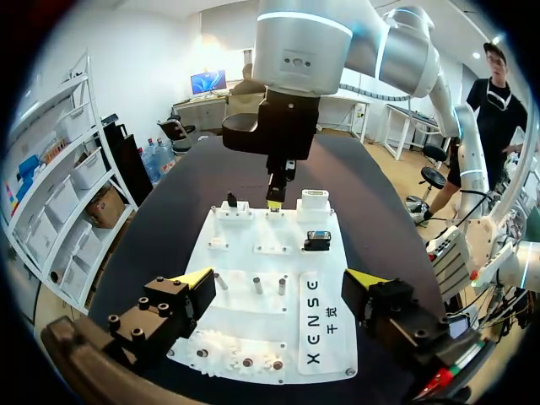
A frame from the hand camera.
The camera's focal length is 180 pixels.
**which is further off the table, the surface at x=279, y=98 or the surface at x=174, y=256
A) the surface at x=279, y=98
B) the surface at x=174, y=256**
A)

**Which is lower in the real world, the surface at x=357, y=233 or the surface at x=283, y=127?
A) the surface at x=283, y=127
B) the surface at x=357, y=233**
B)

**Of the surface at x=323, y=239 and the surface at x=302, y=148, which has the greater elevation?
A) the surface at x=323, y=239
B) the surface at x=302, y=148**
B)

